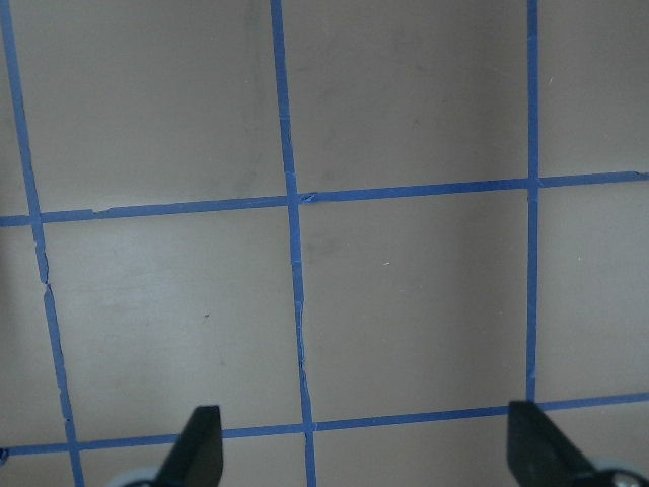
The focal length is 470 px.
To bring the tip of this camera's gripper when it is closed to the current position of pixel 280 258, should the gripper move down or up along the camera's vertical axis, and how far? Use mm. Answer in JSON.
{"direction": "up", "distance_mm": 45}

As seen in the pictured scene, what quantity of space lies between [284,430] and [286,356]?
8.2 centimetres

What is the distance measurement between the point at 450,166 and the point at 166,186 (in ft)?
0.893

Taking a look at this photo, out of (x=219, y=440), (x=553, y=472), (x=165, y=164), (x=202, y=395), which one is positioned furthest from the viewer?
(x=202, y=395)

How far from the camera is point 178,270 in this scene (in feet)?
1.507

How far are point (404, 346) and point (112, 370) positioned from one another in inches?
11.67

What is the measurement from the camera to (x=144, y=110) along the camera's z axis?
433 mm

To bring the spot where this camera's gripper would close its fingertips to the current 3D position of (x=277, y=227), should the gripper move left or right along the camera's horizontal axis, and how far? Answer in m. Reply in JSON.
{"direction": "left", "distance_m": 0.059}

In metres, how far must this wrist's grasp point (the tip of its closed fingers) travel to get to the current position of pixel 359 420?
0.359

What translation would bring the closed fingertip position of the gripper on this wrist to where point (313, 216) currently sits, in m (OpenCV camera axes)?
(-0.024, -0.085, 0.297)

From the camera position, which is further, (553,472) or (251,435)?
(251,435)

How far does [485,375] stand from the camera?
49.4cm

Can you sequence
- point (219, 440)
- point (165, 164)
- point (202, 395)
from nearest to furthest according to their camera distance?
point (219, 440) → point (165, 164) → point (202, 395)

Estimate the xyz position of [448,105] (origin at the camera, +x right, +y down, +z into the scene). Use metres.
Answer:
(0.116, -0.133, 0.445)

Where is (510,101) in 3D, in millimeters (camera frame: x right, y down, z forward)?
(176, -136, 448)

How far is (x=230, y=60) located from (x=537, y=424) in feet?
1.310

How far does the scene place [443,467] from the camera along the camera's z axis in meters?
0.509

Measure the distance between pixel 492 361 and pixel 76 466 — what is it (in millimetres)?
447

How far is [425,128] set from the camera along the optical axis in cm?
44.8

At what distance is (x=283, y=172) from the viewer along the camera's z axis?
1.473 feet

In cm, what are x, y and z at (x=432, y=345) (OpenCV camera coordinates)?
(11.0, 10.4, 48.5)

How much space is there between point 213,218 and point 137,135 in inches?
4.05

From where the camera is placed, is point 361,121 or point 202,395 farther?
point 202,395

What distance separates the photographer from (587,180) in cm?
46.4

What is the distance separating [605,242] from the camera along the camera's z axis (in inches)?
18.71

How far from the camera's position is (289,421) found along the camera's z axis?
0.492 metres

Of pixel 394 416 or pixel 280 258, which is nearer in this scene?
pixel 280 258
